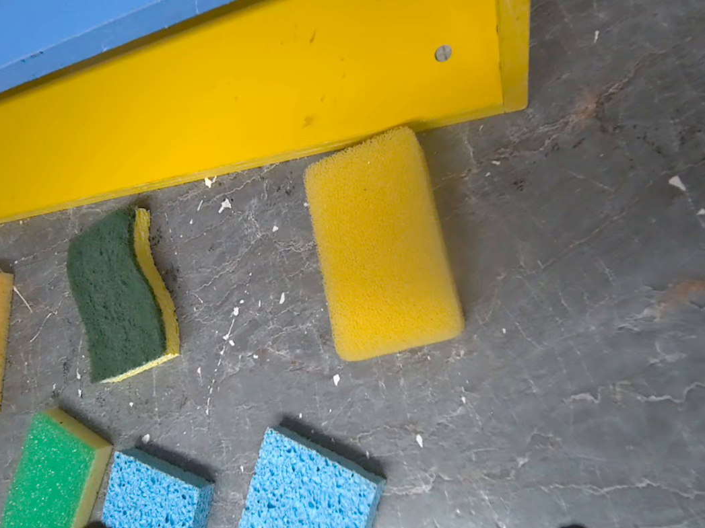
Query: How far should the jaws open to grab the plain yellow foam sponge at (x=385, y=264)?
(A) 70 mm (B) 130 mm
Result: (A)
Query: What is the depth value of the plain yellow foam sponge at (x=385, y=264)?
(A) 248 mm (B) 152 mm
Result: (A)
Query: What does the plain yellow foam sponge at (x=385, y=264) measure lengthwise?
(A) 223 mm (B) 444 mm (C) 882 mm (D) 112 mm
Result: (D)
